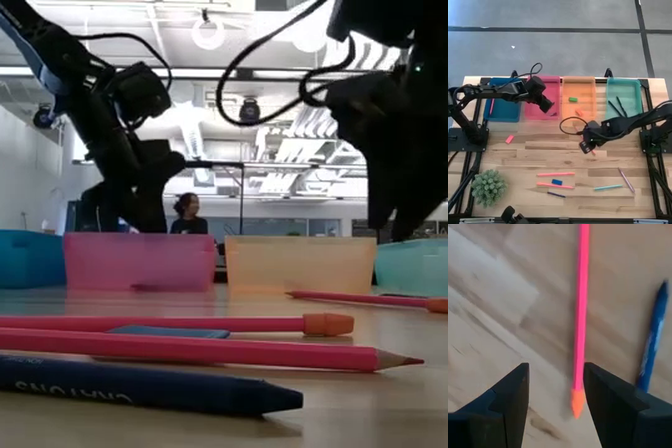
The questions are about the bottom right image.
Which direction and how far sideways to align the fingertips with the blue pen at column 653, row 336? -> right 2.9 inches
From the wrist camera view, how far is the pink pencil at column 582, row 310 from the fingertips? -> 2.6 inches
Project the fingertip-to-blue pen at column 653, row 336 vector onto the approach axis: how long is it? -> 1.7 inches
